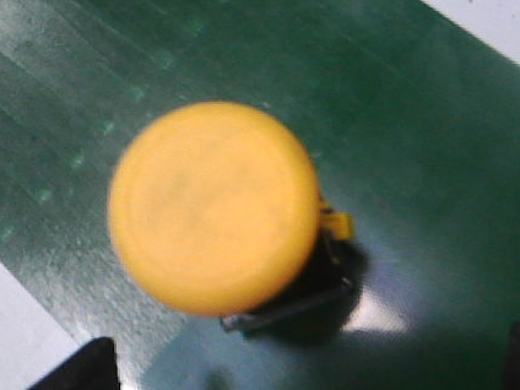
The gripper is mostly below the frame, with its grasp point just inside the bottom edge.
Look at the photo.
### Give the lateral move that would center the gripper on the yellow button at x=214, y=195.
0.6 in left

